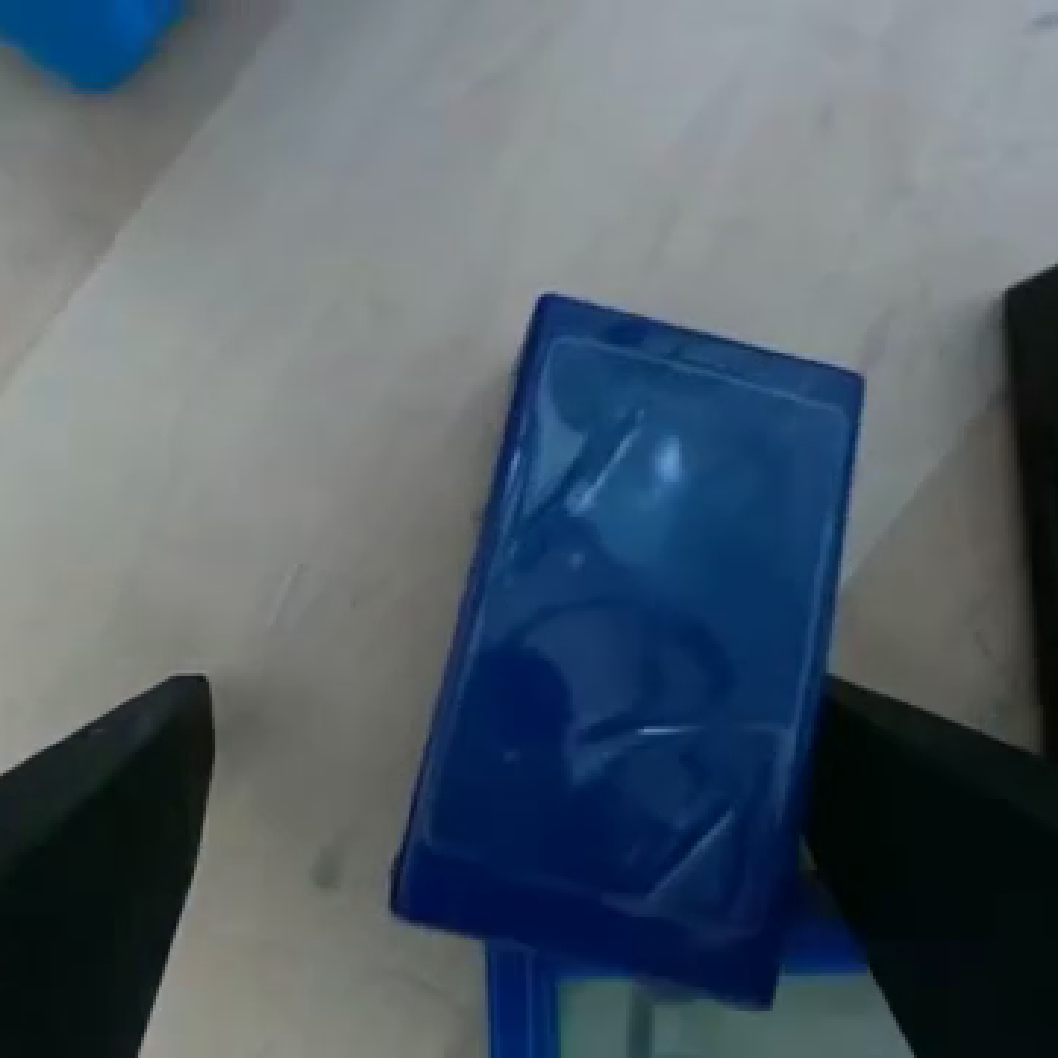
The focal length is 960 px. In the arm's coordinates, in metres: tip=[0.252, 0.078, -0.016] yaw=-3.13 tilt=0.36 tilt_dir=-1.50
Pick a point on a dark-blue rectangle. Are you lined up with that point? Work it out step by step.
Dark-blue rectangle: at (639, 648)
Going straight down, the gripper lands at: (492, 705)
Error right in the image ≈ 0.012 m
Error up in the image ≈ 0.009 m
Image right, in the arm's axes = (cos(yaw), sin(yaw)) = (cos(-3.13), sin(-3.13)) = (-1.000, -0.012)
Image up, in the arm's axes = (-sin(yaw), cos(yaw)) = (0.012, -1.000)
Move = error right × image right + error up × image up = 0.012 × (-1.000, -0.012) + 0.009 × (0.012, -1.000) = (-0.012, -0.009) m
Target = tip + move = (0.252, 0.078) + (-0.012, -0.009) = (0.240, 0.069) m
Distance to move = √((-0.012)² + (-0.009)²) = 0.015 m
Lined up (within 0.02 m)? 0.015 < 0.02, so yes
